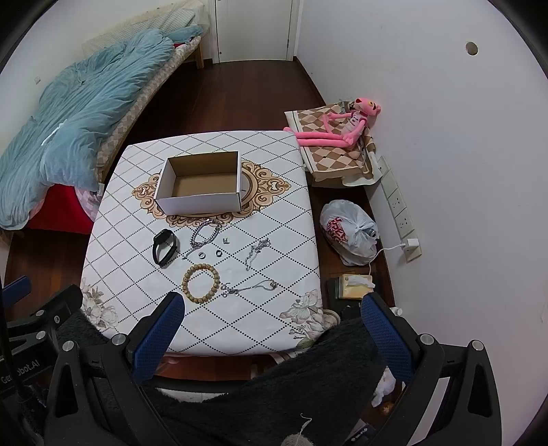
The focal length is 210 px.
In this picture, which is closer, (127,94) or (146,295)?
(146,295)

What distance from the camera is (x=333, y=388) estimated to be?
252 millimetres

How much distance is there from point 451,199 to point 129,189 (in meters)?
0.885

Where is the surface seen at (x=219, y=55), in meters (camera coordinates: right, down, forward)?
(-0.604, -2.017, 1.701)

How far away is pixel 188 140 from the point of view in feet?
1.795

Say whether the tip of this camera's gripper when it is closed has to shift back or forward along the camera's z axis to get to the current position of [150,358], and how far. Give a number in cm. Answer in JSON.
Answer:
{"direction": "back", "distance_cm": 6.4}

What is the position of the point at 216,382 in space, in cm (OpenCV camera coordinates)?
(-11.4, 30.5, 34.4)

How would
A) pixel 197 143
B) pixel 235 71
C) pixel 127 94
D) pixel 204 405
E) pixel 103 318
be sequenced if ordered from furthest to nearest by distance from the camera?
pixel 235 71, pixel 127 94, pixel 197 143, pixel 103 318, pixel 204 405

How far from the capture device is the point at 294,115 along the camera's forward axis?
94.8cm

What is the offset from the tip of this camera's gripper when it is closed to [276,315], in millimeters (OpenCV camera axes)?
(7, 112, 235)

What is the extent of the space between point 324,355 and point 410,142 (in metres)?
0.695

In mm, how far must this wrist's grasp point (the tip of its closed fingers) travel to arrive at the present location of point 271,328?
260

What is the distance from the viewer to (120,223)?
0.422 metres

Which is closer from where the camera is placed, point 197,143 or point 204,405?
point 204,405

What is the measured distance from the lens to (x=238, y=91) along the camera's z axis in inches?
57.09

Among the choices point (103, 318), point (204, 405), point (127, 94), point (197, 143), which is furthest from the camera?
point (127, 94)

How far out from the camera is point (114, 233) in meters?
0.410

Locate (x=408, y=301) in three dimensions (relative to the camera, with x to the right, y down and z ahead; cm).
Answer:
(50.3, 25.1, 63.4)

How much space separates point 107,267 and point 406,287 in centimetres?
93.0

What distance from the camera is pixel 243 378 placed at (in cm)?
64.8

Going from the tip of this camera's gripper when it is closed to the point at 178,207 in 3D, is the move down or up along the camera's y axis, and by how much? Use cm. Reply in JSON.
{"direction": "up", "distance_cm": 9.0}

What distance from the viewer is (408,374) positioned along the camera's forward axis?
2.16 inches

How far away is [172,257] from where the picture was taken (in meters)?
0.398

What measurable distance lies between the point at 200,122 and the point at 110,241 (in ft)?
3.732

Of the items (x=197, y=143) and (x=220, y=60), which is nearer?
(x=197, y=143)

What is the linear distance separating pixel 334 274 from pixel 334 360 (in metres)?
0.569

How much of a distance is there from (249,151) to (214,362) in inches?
29.03
